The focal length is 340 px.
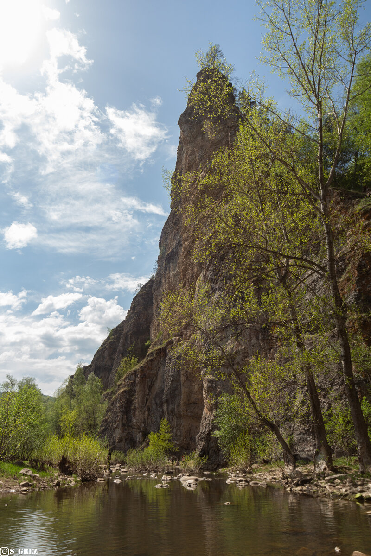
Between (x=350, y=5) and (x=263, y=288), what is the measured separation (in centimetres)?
2409

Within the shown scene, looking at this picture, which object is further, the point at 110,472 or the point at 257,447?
the point at 110,472

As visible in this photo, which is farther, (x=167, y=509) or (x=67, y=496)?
(x=67, y=496)

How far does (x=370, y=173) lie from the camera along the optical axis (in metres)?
27.4

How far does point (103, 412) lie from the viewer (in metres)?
70.9

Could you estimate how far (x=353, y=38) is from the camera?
48.9 feet

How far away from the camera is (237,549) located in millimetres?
6789

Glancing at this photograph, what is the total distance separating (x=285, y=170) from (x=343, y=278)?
8155mm

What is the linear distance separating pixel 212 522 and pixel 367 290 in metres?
16.6

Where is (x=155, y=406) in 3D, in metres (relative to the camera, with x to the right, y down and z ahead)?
(-5.52, 23.30, 60.91)

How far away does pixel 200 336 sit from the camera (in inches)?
894

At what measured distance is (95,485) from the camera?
2408 cm

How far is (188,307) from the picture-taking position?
22672 millimetres

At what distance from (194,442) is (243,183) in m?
42.1

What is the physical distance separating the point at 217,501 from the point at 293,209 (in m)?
15.4

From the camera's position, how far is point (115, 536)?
829 cm

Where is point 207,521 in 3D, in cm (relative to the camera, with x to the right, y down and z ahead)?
(63, 711, 977)

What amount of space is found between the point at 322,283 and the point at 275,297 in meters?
9.09

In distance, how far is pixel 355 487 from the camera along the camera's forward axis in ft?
41.6

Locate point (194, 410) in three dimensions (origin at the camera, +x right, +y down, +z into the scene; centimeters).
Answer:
(137, 2006, 5078)

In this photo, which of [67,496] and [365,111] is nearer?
[67,496]

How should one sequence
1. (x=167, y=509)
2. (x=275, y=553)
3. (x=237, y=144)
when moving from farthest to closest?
1. (x=237, y=144)
2. (x=167, y=509)
3. (x=275, y=553)

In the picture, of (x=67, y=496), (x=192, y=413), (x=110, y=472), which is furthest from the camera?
(x=192, y=413)
